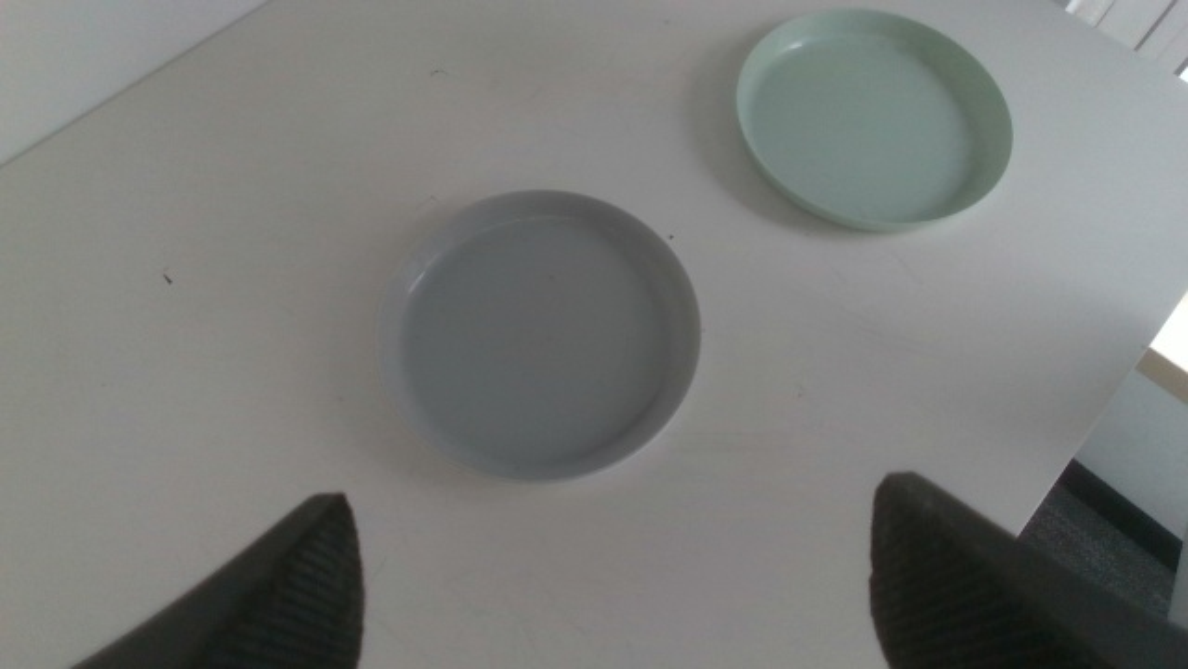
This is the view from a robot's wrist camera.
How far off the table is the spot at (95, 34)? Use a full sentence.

The spot at (95, 34) is 2.1 inches above the table.

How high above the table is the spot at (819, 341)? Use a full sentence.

Measured up from the table, the spot at (819, 341) is at 0.0 inches.

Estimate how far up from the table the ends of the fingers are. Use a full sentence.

The fingertips are 13.1 inches off the table.

